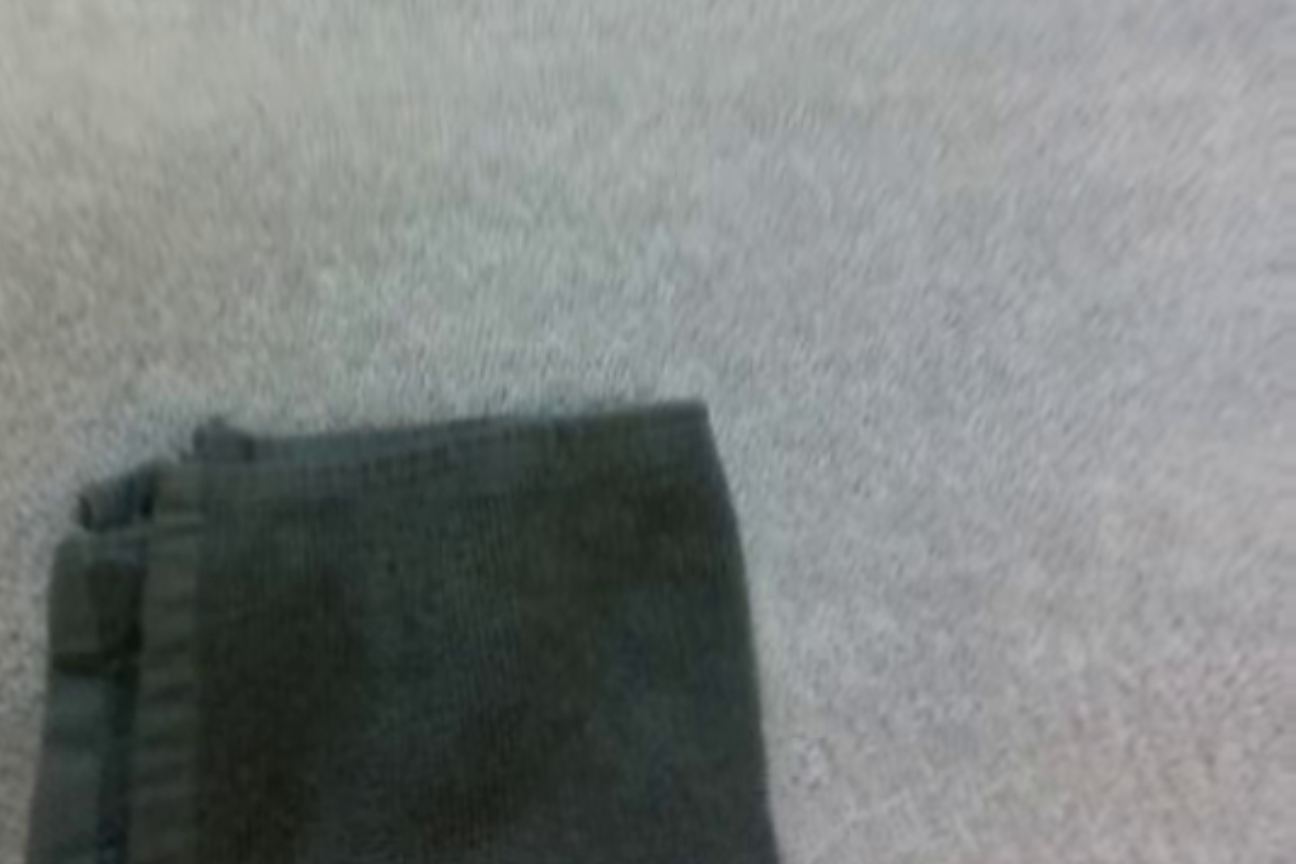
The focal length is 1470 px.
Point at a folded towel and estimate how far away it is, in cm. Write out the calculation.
Location: (425, 726)
Edges: (44, 722), (758, 722)
Size in pixels = 758 - 44 = 714 px
True size ~ 13.9 cm
Depth = focal length * true size / size in pixels = 1470 * 13.9 / 714 = 28.6 cm
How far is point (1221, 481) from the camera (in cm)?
32.5
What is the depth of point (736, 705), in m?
0.296
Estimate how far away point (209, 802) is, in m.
0.277
